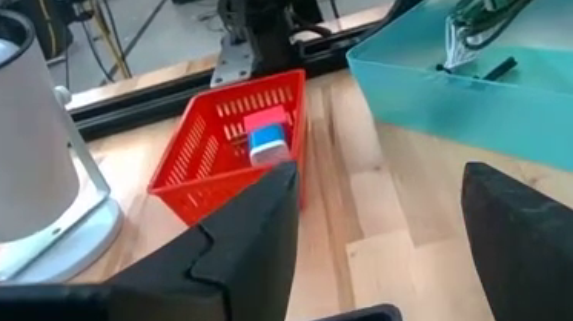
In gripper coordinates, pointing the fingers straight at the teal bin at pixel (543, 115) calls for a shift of 123 millimetres right and 67 millimetres down.
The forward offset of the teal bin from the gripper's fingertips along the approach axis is 204 millimetres.
